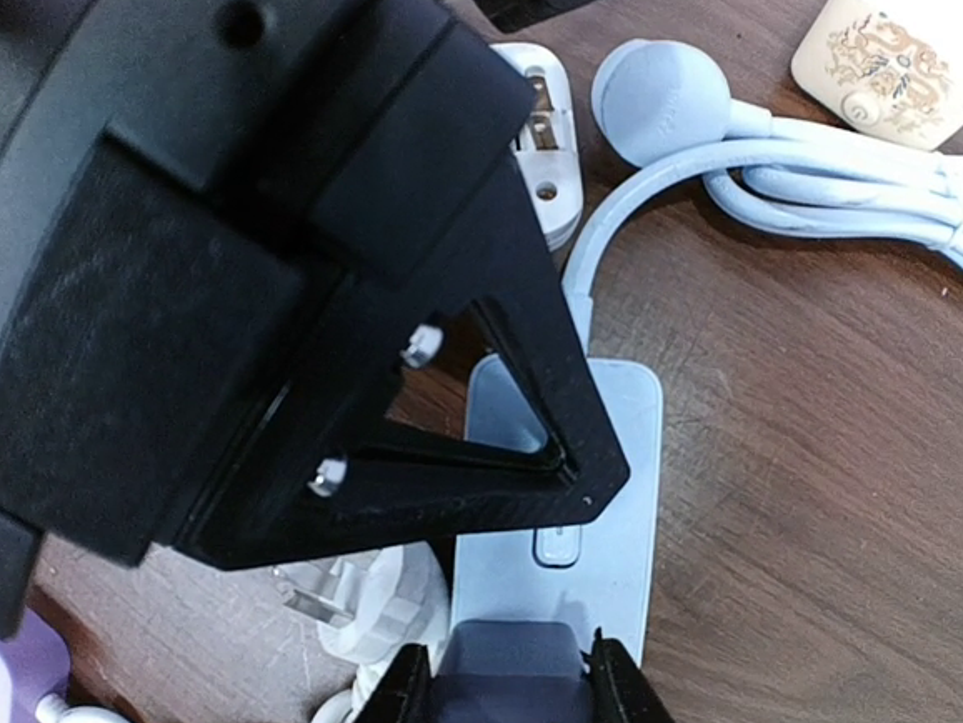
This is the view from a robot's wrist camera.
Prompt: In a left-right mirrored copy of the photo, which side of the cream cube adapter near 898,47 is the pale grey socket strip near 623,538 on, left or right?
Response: right

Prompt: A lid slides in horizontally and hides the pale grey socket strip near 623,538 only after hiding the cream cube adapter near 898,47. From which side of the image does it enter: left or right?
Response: right

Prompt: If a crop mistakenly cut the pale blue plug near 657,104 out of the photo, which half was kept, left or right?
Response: left

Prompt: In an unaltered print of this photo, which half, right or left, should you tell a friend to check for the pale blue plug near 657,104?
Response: right

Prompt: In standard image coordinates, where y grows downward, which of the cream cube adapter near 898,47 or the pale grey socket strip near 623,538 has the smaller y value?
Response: the cream cube adapter

